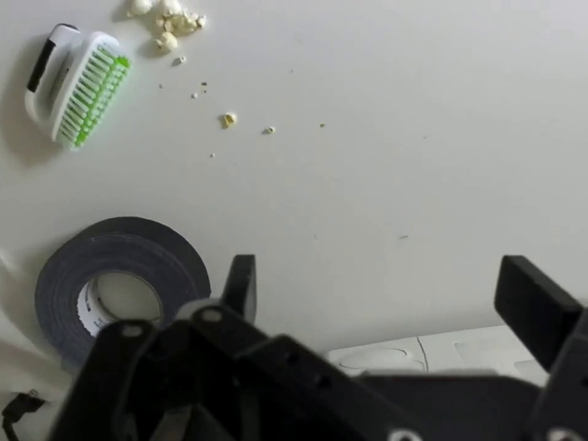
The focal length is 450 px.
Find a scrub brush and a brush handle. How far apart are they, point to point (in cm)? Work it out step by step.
Scrub brush: pixel (85, 63), depth ≈ 37.1 cm
Brush handle: pixel (63, 37), depth ≈ 38.8 cm
Difference across the image ≈ 3.9 cm
Depth difference = 38.8 − 37.1 = 1.7 cm
Distance = √(difference across the image² + depth difference²) = √(3.9² + 1.7²) = 4.3 cm
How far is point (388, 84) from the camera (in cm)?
40.9
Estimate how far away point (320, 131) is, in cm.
42.1
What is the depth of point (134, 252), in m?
0.41
